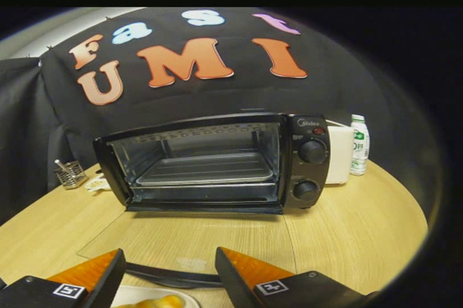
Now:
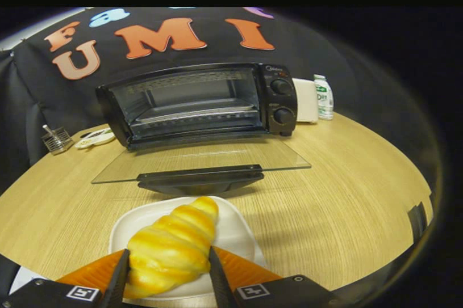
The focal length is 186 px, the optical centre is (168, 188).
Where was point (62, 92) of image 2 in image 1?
[86, 116]
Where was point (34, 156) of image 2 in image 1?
[52, 181]
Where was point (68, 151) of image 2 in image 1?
[80, 188]
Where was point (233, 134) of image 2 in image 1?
[241, 209]
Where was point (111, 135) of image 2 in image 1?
hidden
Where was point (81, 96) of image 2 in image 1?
[104, 124]
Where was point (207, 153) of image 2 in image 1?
[206, 229]
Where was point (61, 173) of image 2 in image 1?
[64, 215]
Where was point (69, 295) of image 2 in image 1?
on the gripper
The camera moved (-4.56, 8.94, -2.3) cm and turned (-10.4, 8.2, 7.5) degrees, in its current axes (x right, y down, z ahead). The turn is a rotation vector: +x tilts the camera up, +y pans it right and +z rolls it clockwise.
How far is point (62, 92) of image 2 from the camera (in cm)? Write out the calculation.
Match in image 1: (86, 116)
Lens distortion: too large to triangulate
Depth by eye ≈ 74.0 cm
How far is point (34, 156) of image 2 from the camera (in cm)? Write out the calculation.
Match in image 1: (52, 181)
Lens distortion: too large to triangulate
Depth by eye ≈ 83.0 cm
